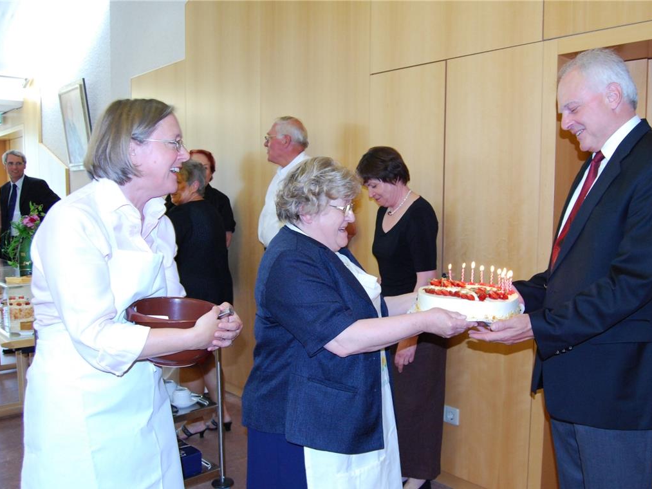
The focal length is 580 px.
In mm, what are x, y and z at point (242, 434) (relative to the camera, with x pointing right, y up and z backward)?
(-574, -1305, -3971)

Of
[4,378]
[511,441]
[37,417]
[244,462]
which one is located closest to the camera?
[37,417]

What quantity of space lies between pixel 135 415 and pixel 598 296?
1.38 meters

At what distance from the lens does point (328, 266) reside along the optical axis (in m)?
1.70

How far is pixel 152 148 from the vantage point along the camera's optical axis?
1.65 metres

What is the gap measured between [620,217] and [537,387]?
2.18 feet

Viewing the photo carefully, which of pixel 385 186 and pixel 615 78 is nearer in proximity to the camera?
pixel 615 78

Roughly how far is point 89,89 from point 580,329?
763 cm

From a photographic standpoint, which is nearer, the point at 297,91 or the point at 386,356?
the point at 386,356

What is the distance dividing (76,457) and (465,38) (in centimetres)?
259

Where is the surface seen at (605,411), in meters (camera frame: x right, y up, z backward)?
(0.86, -0.51, -1.76)

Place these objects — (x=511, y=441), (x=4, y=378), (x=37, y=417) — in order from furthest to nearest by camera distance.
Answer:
1. (x=4, y=378)
2. (x=511, y=441)
3. (x=37, y=417)

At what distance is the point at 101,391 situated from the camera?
5.05 ft

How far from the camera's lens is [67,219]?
1412mm

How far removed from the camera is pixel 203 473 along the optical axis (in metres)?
3.16

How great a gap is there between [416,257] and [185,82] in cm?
340

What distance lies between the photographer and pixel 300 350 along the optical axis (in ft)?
5.55

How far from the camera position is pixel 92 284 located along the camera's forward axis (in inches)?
54.9

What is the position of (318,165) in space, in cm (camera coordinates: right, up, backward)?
(-2, 24, -178)

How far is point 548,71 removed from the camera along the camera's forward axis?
104 inches

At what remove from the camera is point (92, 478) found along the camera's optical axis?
1524mm

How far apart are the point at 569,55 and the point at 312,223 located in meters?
1.62

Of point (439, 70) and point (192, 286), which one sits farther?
point (192, 286)
